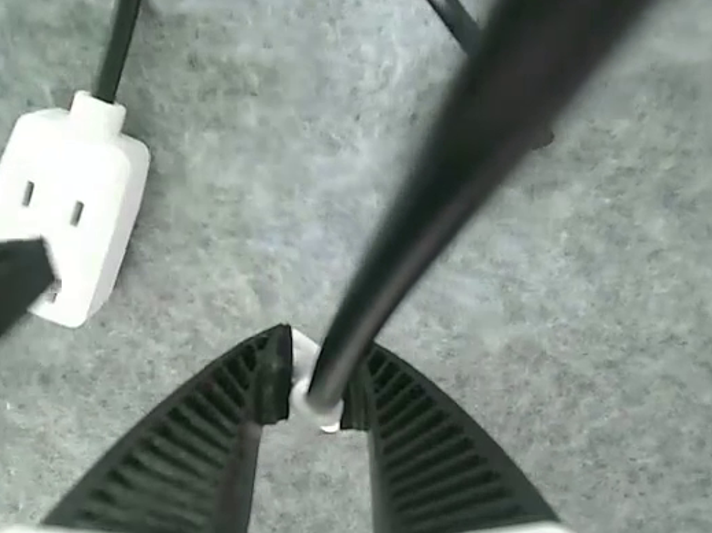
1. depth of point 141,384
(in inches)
The depth is 7.5 inches.
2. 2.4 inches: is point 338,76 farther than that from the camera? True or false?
True
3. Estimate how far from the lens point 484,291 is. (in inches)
Point 484,291 sits about 6.9 inches away.
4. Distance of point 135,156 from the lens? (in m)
Maybe 0.152 meters.
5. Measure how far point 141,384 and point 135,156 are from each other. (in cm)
It's about 7.4 centimeters.
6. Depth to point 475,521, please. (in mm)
I'd estimate 84 millimeters.
